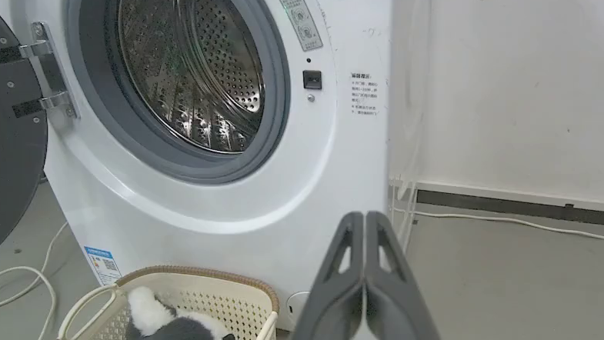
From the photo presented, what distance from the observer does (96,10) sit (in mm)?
580

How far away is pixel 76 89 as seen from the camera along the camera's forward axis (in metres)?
0.621

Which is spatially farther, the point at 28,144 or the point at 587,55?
the point at 587,55

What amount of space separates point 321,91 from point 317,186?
12.2 centimetres

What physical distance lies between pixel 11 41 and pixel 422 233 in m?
0.858

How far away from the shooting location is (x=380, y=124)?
42.9 cm

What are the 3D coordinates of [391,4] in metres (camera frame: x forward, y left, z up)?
(0.374, -0.087, 0.162)

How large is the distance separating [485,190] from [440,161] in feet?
0.473

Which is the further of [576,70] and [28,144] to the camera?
[576,70]

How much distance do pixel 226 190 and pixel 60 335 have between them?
12.35 inches

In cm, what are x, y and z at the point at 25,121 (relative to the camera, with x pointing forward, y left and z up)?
(59.1, 39.0, 6.8)

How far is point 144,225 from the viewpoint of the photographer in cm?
68.1

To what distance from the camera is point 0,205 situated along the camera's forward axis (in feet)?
1.917

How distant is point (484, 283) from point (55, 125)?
2.773ft

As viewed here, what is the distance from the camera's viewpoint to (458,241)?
2.920 ft

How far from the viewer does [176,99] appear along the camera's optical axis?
66.1cm

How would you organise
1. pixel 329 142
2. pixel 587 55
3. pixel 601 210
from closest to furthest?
pixel 329 142 < pixel 587 55 < pixel 601 210

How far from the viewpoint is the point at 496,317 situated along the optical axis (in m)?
0.676

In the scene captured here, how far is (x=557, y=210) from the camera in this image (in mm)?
895

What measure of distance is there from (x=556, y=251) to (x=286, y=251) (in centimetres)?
67.4

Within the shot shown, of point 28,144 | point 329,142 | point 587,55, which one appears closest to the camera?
point 329,142

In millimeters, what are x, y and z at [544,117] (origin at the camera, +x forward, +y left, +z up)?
(826, -563, 127)

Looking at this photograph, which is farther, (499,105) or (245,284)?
(499,105)
